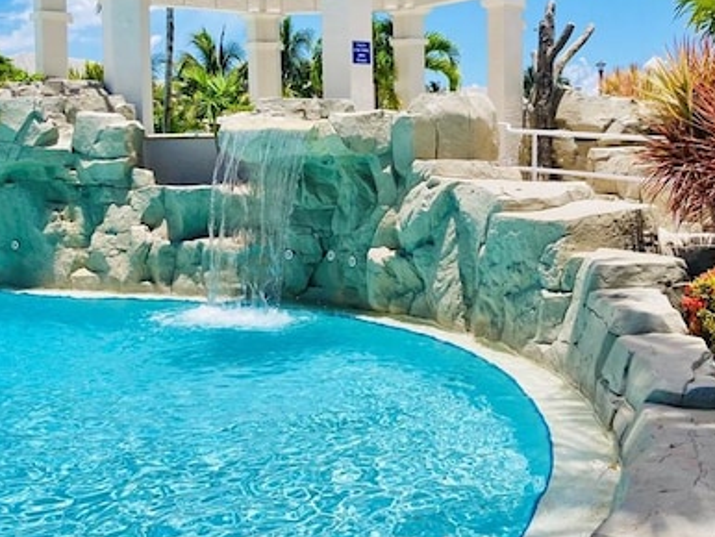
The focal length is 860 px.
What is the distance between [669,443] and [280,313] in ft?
27.5

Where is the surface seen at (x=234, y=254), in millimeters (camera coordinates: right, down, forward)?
(-1984, -235, 14035)

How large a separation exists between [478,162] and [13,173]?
8.68 metres

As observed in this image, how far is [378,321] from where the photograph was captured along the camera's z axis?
12157 mm

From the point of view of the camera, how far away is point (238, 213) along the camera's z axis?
1400 centimetres

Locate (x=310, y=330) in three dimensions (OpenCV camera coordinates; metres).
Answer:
(-0.63, 0.83, 11.74)

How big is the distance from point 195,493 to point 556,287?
4518 mm

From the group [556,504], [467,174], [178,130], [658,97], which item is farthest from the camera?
[178,130]

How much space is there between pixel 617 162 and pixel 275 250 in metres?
5.91

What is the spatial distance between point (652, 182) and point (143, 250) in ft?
28.9

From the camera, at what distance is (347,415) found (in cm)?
787

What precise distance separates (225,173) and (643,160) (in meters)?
7.22

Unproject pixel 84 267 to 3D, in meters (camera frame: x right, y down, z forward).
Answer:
(-4.76, -0.03, 15.31)

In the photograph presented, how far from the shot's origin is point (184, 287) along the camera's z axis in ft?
47.7

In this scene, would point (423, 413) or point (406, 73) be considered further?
point (406, 73)

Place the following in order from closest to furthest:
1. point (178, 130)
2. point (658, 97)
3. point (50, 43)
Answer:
point (658, 97), point (50, 43), point (178, 130)

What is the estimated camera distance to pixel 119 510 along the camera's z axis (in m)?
6.11

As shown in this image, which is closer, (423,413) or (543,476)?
(543,476)

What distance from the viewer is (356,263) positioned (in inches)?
523

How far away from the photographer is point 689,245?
922 centimetres

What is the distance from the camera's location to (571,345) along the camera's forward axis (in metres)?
8.53

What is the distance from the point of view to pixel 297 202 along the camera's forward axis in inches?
540

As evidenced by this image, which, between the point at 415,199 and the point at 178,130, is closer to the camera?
the point at 415,199
